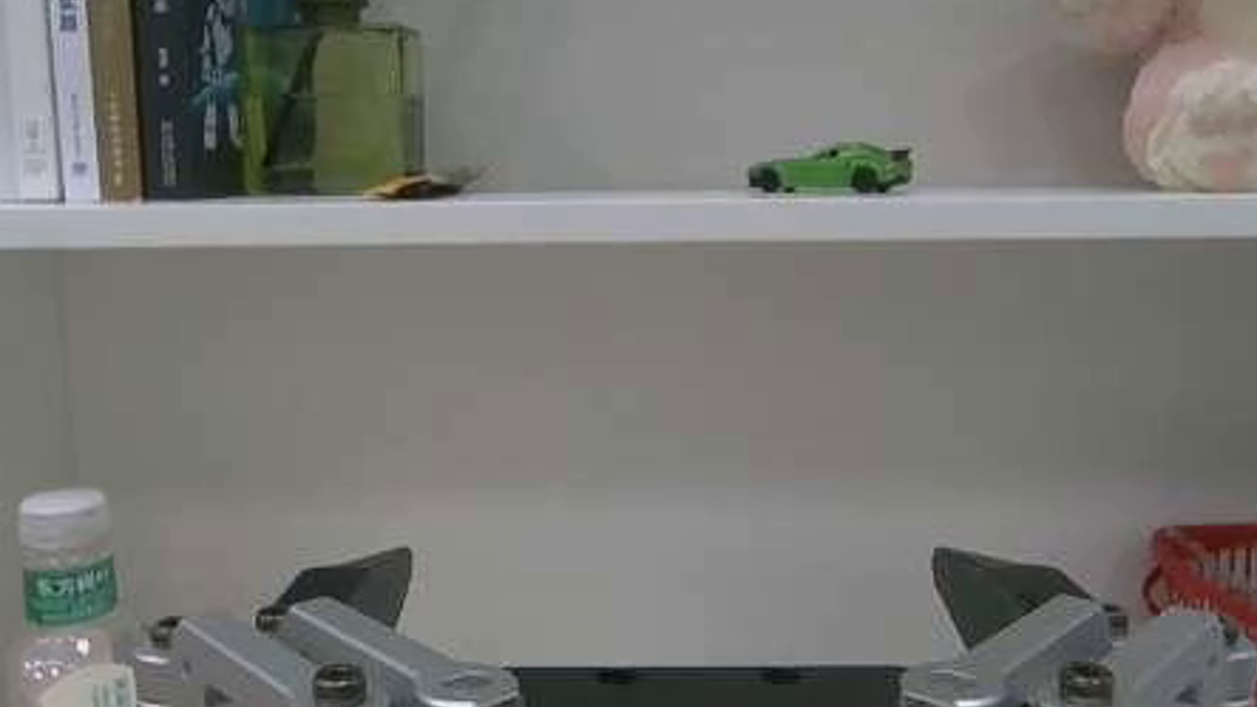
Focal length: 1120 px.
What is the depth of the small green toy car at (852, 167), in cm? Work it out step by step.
True size: about 8.0 cm
Edges: (750, 167), (912, 167)
Apparent size = 912 - 750 = 162 px
Distance = focal length * true size / apparent size = 1120 * 8.0 / 162 = 55.3 cm
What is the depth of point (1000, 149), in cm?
71.9
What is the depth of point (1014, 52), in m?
0.710
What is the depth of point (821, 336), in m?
0.734
